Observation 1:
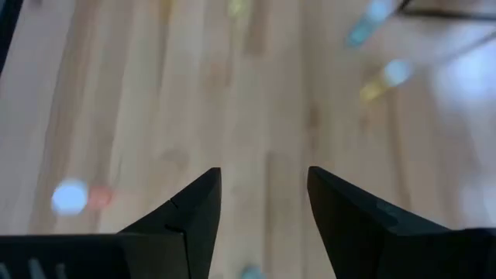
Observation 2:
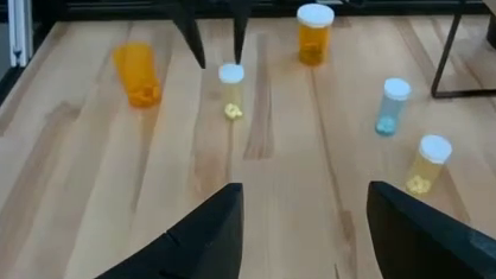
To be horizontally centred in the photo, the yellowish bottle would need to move left.
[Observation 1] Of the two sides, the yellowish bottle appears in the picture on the right.
